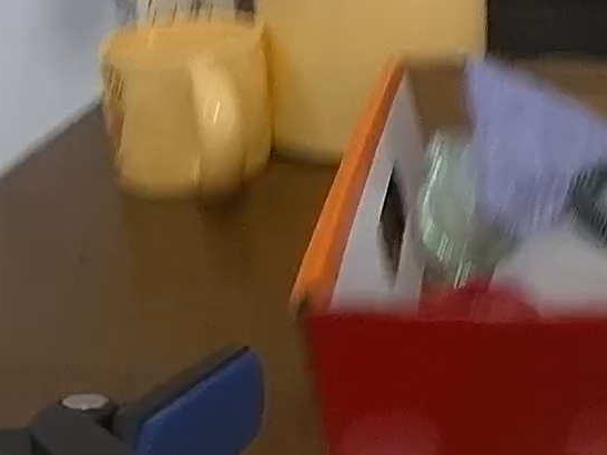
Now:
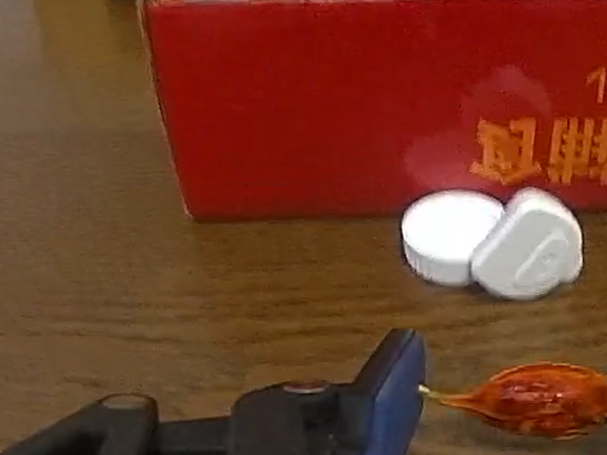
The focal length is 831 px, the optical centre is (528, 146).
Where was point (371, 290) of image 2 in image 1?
out of view
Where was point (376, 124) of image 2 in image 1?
[549, 425]
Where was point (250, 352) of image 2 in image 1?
out of view
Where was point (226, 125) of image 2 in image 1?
[387, 423]
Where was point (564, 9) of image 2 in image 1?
out of view
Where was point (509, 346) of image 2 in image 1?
out of view
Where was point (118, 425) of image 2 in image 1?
on the gripper
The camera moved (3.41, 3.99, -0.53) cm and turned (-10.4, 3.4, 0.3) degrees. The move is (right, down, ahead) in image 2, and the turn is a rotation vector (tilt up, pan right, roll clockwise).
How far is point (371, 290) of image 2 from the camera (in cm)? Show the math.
Same point in image 1: out of view, so can't triangulate
Depth ≈ 21.6 cm
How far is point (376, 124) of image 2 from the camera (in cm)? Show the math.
Same point in image 1: (549, 425)
Lens distortion: too large to triangulate
Depth ≈ 22.2 cm
